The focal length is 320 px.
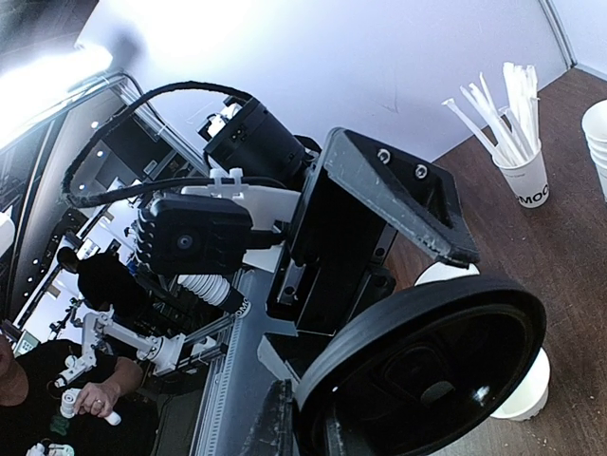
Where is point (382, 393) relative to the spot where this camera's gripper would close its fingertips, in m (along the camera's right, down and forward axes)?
(0.024, 0.004, 0.007)

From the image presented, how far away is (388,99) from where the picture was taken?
73.6 cm

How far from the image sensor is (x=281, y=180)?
223mm

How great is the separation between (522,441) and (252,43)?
34.55 inches

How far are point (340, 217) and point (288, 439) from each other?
0.114 meters

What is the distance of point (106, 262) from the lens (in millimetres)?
2349

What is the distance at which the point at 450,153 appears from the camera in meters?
0.742

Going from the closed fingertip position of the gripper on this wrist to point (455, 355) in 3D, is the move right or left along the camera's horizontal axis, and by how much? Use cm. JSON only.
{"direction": "right", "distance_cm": 5.1}

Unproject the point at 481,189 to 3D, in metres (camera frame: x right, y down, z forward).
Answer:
(0.354, -0.074, 0.592)

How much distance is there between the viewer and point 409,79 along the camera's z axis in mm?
702

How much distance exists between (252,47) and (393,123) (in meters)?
0.394

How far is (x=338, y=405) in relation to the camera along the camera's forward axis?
0.252ft

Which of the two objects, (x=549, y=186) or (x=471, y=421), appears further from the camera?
(x=549, y=186)

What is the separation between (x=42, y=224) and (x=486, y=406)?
5.636m

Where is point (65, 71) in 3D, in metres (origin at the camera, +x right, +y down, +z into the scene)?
(-0.523, -0.332, 0.502)

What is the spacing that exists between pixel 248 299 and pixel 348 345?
3.112 feet

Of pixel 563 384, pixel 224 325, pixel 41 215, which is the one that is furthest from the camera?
pixel 41 215

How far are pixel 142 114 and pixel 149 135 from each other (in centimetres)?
13.0

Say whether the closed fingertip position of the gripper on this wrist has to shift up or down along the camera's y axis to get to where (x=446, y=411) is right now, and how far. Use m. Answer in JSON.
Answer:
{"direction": "down", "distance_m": 0.021}

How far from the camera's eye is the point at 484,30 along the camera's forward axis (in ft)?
1.983

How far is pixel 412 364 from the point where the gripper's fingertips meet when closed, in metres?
0.034

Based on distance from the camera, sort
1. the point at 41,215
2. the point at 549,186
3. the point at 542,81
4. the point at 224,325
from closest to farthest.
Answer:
1. the point at 549,186
2. the point at 542,81
3. the point at 224,325
4. the point at 41,215

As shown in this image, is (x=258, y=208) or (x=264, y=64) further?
(x=264, y=64)

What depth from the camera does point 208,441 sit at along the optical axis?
643mm

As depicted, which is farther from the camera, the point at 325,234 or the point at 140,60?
the point at 140,60

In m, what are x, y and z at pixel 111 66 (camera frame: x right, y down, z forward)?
(-0.521, -0.421, 0.670)

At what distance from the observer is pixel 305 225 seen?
0.161 m
